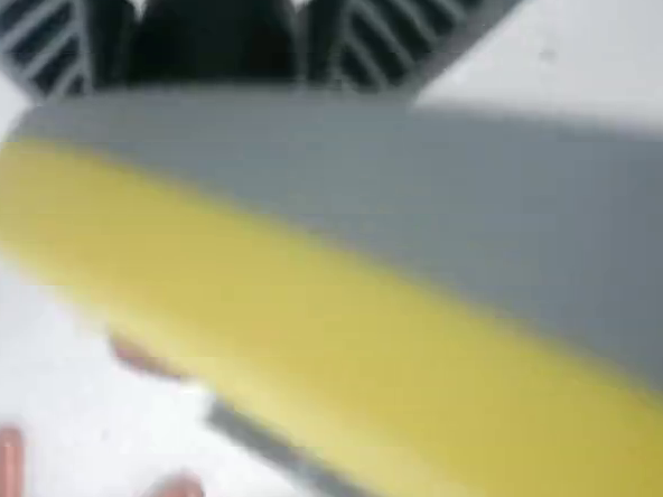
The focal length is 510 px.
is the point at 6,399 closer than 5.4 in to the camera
no
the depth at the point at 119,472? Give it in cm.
21.6 cm
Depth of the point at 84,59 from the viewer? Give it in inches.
3.1 in
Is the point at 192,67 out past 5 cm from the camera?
yes
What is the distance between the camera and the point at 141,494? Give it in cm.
21.0 cm
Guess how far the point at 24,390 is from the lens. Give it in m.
0.241 m
